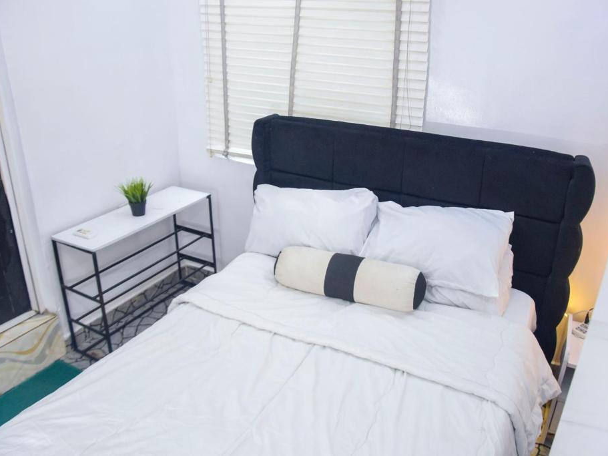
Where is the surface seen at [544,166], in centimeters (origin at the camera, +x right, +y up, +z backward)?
(106, 27, -221)

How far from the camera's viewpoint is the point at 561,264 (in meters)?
2.30

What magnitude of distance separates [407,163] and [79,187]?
5.83ft

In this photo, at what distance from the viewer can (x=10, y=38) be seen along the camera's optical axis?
2292 millimetres

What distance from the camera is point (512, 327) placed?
206 cm

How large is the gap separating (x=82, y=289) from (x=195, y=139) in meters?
1.18

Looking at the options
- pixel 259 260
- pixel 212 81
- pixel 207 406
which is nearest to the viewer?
pixel 207 406

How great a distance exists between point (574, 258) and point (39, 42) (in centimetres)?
271

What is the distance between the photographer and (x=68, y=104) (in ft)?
8.58

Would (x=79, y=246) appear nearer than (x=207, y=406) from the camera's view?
No

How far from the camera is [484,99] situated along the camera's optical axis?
7.97 ft

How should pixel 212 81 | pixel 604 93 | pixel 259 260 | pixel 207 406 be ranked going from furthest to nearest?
pixel 212 81 > pixel 259 260 > pixel 604 93 > pixel 207 406

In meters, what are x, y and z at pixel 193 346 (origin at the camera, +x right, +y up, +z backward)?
(-0.45, -0.48, -2.03)

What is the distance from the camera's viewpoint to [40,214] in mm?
2592

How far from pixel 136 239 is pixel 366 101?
1665 millimetres

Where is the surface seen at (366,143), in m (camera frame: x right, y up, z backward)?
(0.32, 0.43, -2.58)

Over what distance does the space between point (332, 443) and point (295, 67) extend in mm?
2024

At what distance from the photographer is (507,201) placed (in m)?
2.34

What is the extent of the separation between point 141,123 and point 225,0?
89 centimetres

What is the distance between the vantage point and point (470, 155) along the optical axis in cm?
236

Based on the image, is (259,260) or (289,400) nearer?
(289,400)

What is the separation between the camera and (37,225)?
8.51 ft

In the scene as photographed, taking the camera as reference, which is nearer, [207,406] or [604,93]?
[207,406]
